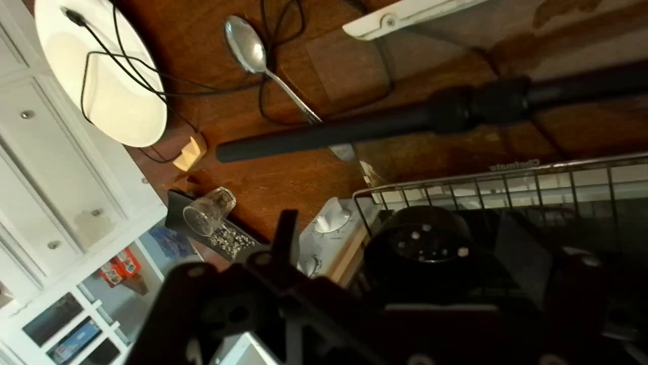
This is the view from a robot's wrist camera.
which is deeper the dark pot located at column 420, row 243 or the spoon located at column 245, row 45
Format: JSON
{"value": "spoon"}
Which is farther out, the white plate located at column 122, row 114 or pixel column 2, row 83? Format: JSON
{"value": "pixel column 2, row 83"}
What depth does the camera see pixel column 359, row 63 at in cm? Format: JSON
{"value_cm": 35.0}
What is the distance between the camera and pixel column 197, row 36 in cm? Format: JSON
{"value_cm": 42.1}
